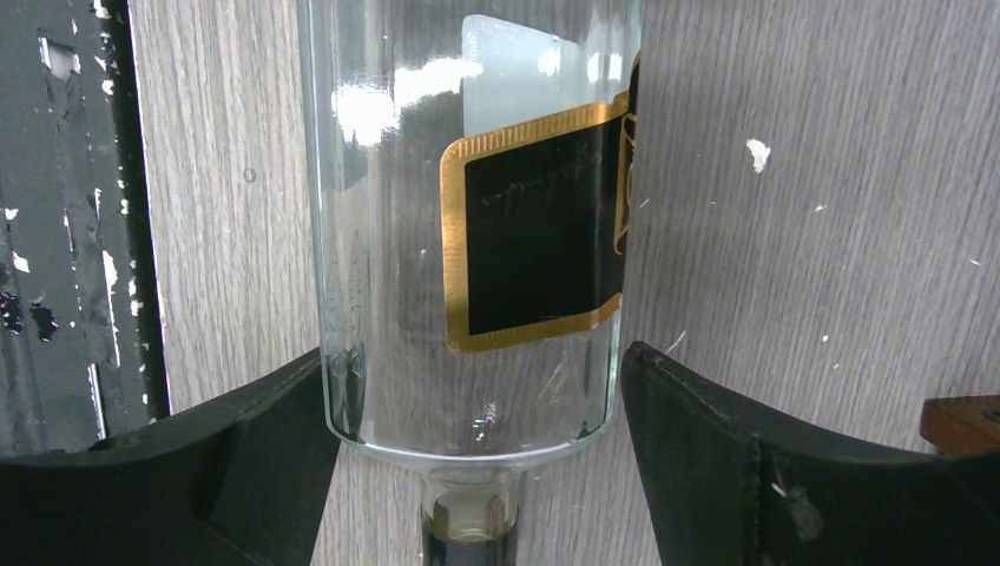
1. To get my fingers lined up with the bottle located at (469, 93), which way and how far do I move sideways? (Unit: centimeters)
Left 0.1 cm
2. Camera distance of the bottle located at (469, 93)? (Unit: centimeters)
Approximately 8.7 cm
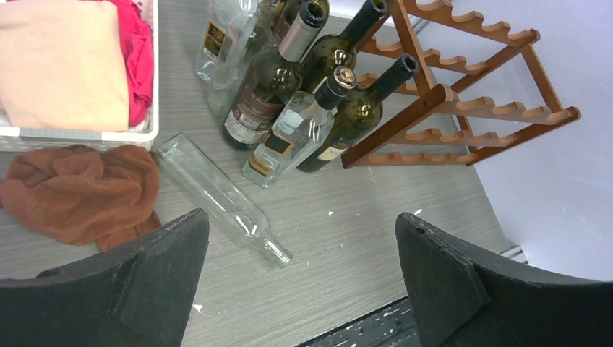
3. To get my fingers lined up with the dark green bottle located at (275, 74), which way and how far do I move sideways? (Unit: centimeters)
Left 3.6 cm
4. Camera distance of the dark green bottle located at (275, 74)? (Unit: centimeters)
Approximately 39.8 cm
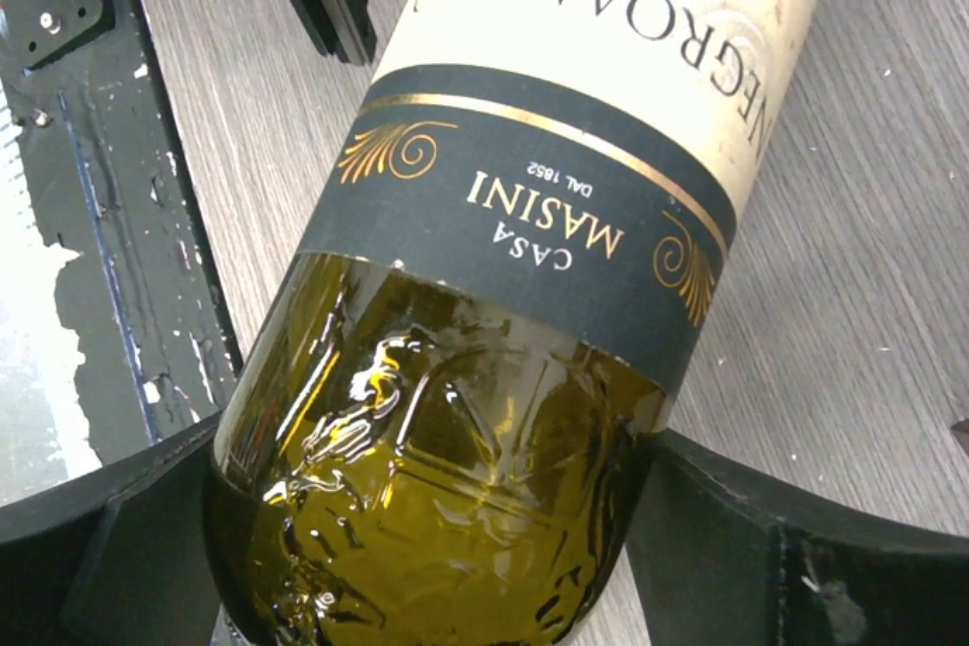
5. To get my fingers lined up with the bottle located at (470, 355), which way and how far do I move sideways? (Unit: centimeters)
Right 0.8 cm
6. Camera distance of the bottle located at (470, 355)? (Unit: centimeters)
Approximately 9.3 cm
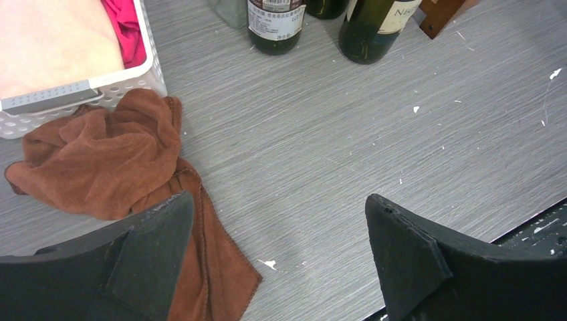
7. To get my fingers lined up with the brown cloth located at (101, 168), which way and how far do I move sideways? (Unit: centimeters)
Left 17.9 cm
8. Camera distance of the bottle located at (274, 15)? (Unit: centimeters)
Approximately 32.2 cm
